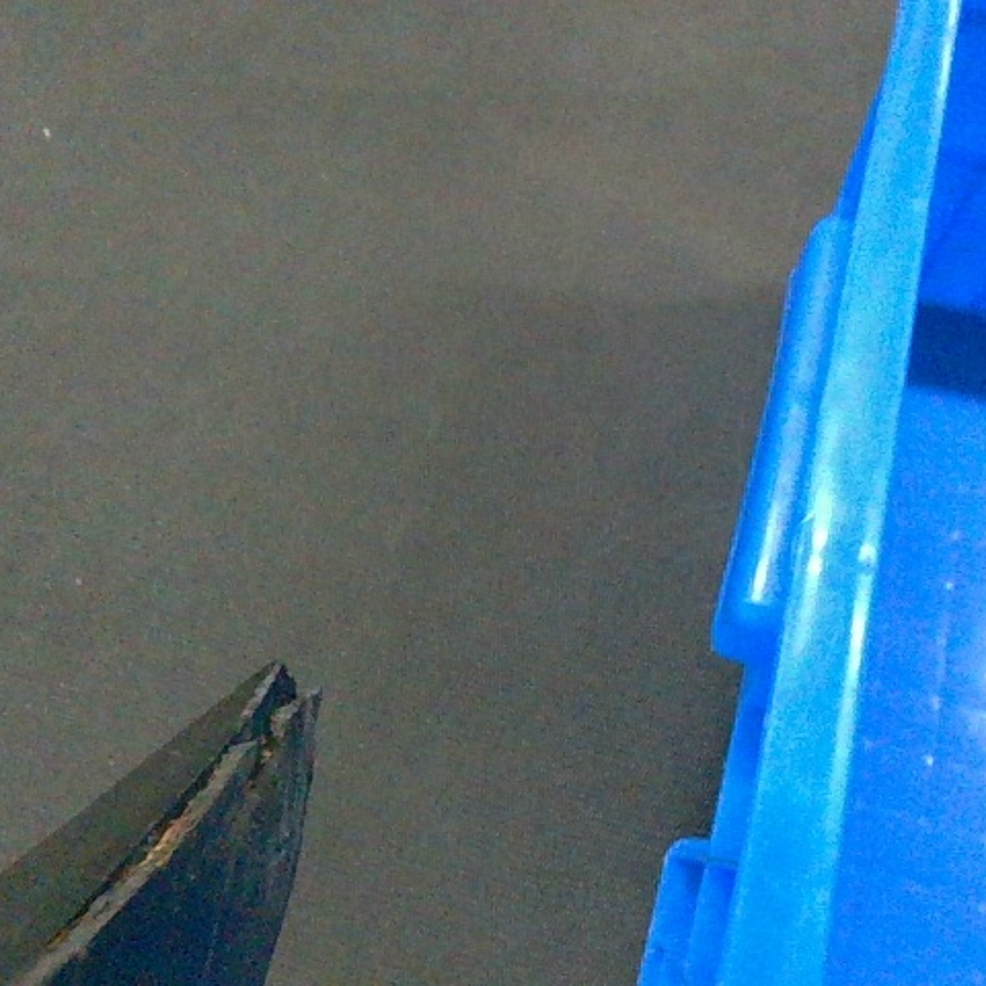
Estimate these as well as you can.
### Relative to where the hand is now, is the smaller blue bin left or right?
Right

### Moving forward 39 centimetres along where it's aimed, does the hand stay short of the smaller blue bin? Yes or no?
No

